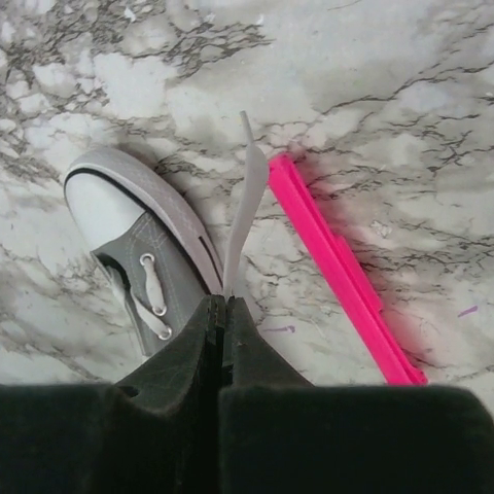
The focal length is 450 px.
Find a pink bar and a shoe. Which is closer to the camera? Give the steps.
Pink bar: pixel (326, 246), depth ~ 24.4 cm
Shoe: pixel (139, 223), depth ~ 27.6 cm
Comparison: 24.4 < 27.6
Answer: pink bar
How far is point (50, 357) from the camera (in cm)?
48.6
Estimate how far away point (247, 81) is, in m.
0.25
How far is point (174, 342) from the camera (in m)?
0.10
